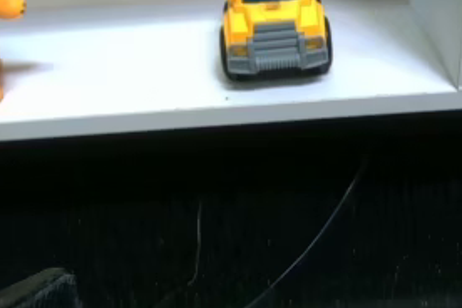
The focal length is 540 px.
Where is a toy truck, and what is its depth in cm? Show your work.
Pixel: (275, 30)
Edge pixels: (225, 7), (320, 0)
Apparent size = √((320 - 225)² + (7 - 0)²) = 95 px
Physical size ≈ 5.5 cm
Depth = focal length · physical size / apparent size = 540 · 5.5 / 95 = 31.3 cm
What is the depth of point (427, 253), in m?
0.327
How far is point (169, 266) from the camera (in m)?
0.331
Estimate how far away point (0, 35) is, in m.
0.412
